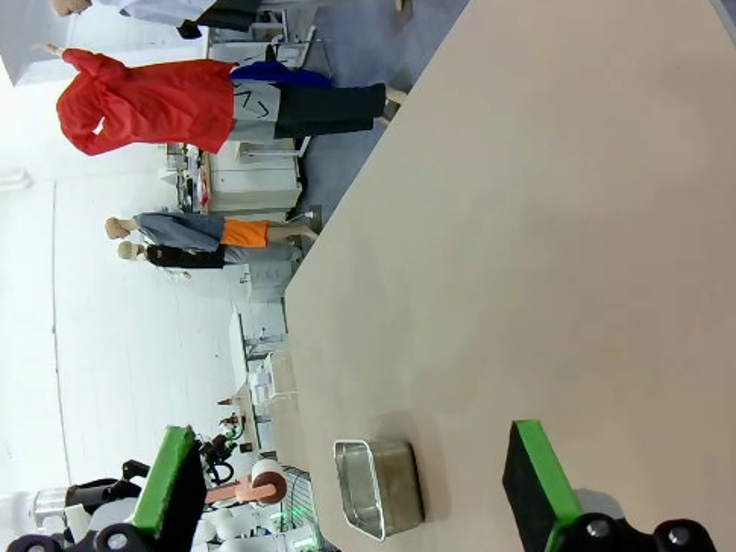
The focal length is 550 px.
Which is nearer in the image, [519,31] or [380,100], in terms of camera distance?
[519,31]

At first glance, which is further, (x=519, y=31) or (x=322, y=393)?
(x=322, y=393)

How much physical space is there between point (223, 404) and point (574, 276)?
17.370ft

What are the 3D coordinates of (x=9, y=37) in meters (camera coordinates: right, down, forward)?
(-2.875, -1.961, 3.489)

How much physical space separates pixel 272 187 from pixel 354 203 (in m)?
3.794

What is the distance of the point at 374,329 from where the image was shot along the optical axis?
0.741 metres

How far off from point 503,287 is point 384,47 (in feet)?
8.383

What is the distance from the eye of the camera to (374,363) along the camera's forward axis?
2.463ft

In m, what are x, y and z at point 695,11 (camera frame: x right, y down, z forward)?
(0.174, -0.142, 0.232)

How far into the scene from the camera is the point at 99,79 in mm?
2234

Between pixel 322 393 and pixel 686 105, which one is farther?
pixel 322 393

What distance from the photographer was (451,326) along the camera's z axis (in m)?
0.534

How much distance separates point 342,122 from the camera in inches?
108.72

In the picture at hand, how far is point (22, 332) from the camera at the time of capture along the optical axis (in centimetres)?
464.0

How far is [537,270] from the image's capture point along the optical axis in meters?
0.395

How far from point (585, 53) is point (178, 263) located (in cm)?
492.4

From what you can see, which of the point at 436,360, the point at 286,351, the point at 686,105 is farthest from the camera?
the point at 286,351

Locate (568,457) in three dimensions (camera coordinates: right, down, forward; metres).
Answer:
(0.146, 0.131, 0.369)

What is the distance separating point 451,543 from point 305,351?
2.098ft

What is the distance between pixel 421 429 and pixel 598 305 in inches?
13.03

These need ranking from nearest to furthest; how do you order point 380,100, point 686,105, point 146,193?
point 686,105
point 380,100
point 146,193

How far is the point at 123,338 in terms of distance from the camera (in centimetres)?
504.4

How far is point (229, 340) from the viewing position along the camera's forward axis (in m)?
5.472
